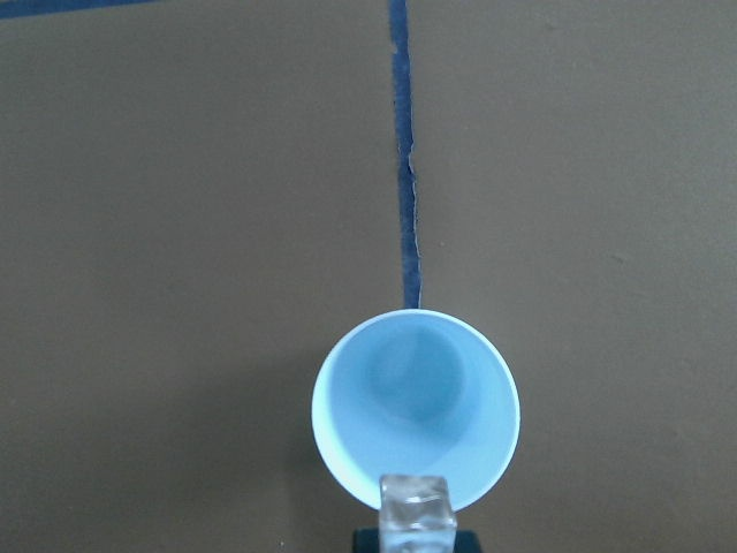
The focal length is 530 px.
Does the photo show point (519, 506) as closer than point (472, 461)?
No

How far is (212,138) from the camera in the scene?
0.959ft

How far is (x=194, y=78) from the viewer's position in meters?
0.29

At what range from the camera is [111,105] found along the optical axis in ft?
0.98

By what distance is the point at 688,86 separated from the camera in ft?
0.89

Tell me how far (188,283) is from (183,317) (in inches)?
0.73

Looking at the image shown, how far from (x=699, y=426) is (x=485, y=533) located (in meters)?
0.12

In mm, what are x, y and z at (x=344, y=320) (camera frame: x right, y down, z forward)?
(-13, 25, 285)

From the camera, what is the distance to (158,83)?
296 millimetres

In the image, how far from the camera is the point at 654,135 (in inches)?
10.72

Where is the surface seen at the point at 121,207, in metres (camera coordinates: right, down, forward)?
(-0.138, -0.037, 0.296)

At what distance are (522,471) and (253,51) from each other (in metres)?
0.27

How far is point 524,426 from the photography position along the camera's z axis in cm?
27.6

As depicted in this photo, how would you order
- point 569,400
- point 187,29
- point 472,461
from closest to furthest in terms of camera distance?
1. point 472,461
2. point 569,400
3. point 187,29

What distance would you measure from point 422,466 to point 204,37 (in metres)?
0.25

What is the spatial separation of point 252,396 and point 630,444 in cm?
19.8

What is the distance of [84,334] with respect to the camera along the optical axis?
29.7cm

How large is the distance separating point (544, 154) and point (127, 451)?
0.907 feet

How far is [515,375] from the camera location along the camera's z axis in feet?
0.91

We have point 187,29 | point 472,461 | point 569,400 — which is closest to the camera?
point 472,461

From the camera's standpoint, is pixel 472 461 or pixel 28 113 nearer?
pixel 472 461

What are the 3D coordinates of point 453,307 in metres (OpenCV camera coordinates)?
(0.044, 0.017, 0.280)
